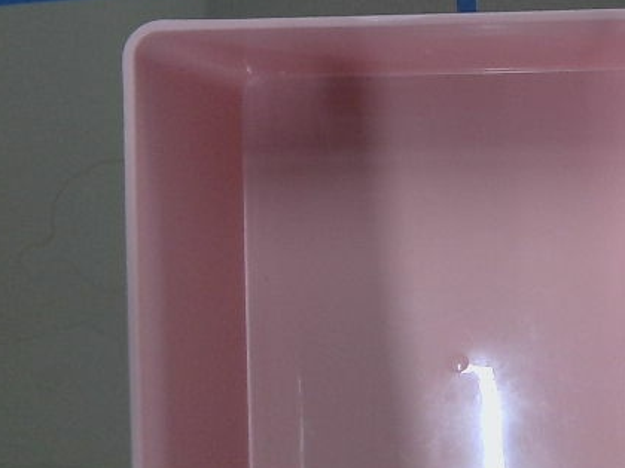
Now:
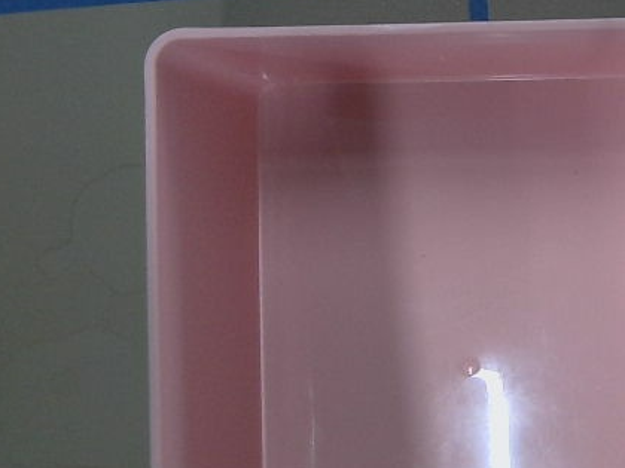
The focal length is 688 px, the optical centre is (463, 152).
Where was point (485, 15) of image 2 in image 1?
[473, 6]
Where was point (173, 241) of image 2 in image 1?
[155, 238]
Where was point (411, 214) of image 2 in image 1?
[399, 209]
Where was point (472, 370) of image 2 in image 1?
[461, 366]
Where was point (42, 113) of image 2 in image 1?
[21, 108]
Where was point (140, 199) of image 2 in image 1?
[123, 196]
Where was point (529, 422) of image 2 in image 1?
[519, 418]
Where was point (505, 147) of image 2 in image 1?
[494, 141]
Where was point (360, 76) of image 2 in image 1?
[347, 69]
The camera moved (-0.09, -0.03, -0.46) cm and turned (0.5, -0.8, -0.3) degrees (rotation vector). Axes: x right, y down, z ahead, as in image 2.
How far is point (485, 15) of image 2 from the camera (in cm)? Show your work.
Match in image 1: (473, 6)
Lens distortion: small
Corrected for the turn = (473, 6) rotated by (-0.5, 0.8, 0.3) degrees = (483, 12)
Shift in y = 12 - 15 = -3 px, too small to triangulate
Depth by eye ≈ 36.9 cm
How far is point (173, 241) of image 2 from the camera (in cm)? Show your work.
Match in image 1: (155, 238)
Lens distortion: small
Corrected for the turn = (155, 238) rotated by (-0.5, 0.8, 0.3) degrees = (166, 242)
Shift in x = 166 - 173 = -7 px, too small to triangulate
Depth by eye ≈ 28.3 cm
